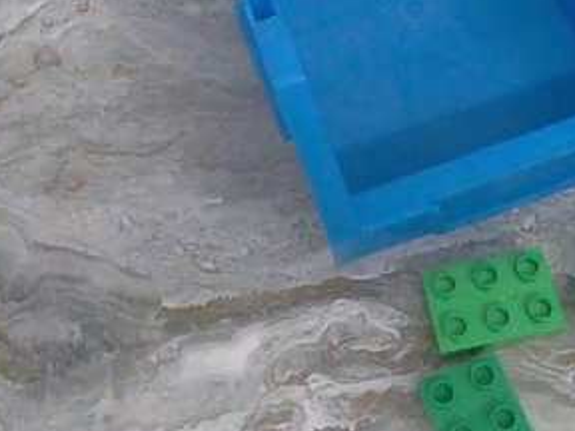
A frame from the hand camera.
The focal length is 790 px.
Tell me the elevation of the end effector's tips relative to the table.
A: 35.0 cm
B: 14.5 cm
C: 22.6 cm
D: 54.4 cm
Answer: C
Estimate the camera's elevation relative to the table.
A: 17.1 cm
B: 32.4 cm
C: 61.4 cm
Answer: B
